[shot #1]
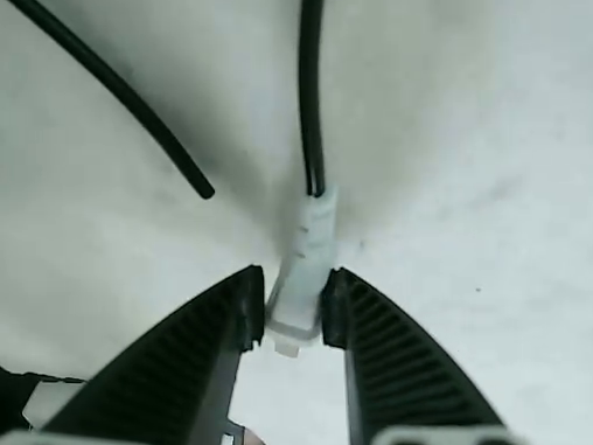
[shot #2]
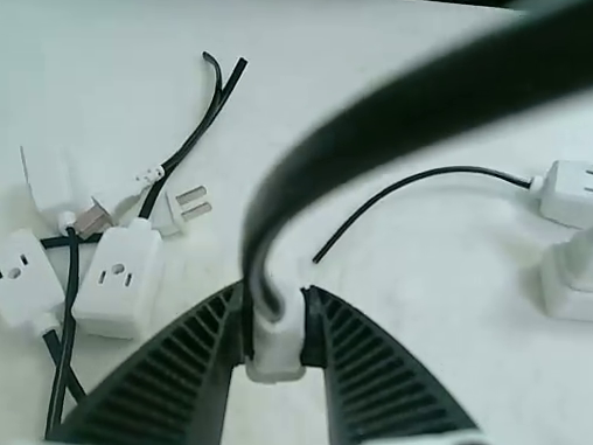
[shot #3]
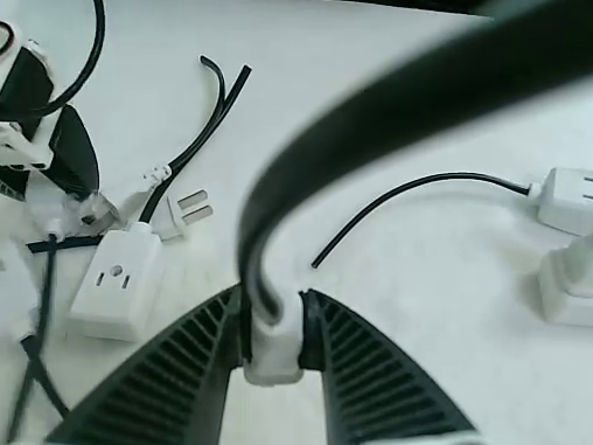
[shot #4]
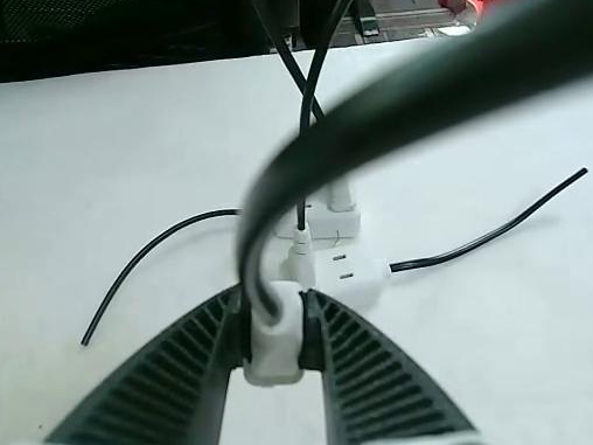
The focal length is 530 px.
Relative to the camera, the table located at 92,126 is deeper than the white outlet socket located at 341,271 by 95 millimeters.
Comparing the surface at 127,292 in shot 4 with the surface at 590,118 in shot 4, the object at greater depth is the surface at 590,118 in shot 4.
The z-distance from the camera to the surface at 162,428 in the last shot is 84 millimeters.
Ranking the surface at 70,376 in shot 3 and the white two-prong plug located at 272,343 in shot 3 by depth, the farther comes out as the surface at 70,376 in shot 3.
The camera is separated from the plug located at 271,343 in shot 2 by 123 millimeters.
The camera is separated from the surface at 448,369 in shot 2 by 226 millimeters.
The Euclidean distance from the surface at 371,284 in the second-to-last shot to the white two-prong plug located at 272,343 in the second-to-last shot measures 138 millimeters.
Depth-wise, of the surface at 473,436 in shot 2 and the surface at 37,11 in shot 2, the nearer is the surface at 473,436 in shot 2.
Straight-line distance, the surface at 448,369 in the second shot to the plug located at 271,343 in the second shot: 129 millimeters.
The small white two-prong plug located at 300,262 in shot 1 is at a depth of 122 millimeters.
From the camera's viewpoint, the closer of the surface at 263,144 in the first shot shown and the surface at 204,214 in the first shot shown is the surface at 263,144 in the first shot shown.
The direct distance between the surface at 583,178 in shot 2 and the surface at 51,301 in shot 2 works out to 260 millimeters.
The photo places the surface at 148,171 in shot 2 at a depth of 288 millimeters.
